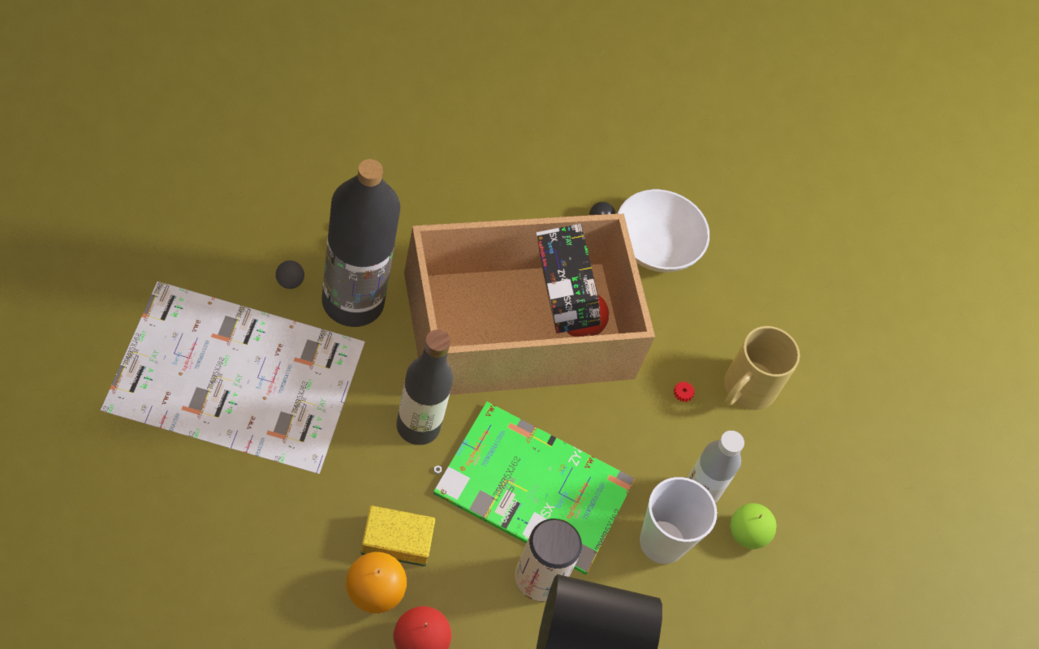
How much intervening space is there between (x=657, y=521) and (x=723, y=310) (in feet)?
1.190

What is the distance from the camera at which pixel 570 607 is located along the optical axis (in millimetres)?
1201

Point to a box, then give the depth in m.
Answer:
(569,278), 2.066 m

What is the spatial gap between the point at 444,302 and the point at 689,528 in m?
0.469

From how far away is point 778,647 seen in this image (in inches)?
78.75

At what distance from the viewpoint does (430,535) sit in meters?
1.965

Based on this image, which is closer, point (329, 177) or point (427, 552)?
point (427, 552)

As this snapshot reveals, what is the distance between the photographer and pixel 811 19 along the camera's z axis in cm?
257.9

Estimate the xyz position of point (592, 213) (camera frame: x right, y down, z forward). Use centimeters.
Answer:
(10.8, -16.3, 226.8)

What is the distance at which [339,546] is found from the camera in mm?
1974

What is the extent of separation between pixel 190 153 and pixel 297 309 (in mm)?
302

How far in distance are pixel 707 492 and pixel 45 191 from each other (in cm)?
101.1

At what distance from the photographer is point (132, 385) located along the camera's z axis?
6.696 feet

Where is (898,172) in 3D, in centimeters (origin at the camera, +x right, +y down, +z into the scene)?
(59.9, -24.0, 244.1)

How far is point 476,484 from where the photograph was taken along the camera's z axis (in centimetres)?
203.9

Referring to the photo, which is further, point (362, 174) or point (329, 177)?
point (329, 177)

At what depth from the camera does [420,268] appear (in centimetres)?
206.3
